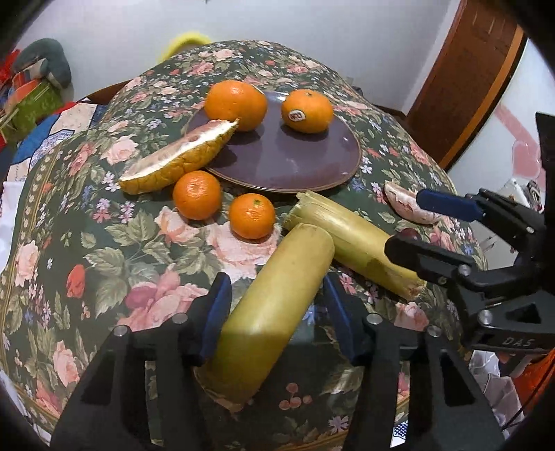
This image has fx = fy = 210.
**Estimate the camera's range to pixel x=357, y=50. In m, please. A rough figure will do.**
1.19 m

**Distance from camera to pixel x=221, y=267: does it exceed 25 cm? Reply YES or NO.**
NO

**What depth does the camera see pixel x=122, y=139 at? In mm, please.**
181 mm

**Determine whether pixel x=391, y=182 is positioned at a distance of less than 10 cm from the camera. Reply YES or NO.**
NO

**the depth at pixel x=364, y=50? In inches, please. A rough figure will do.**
47 in

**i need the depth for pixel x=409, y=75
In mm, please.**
1439 mm

